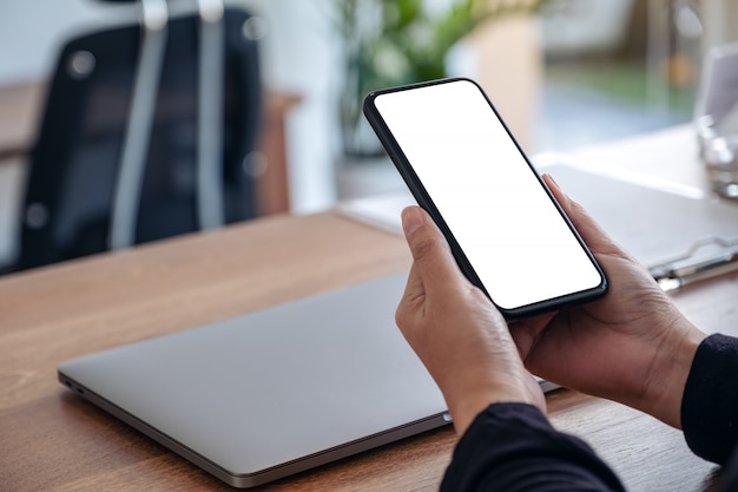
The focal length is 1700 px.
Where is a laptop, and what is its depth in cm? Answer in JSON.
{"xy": [274, 384], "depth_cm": 96.3}
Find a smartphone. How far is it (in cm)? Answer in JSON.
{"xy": [483, 196], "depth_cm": 94.7}
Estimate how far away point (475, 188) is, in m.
0.948
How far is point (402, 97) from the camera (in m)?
0.968
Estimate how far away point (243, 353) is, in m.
1.014
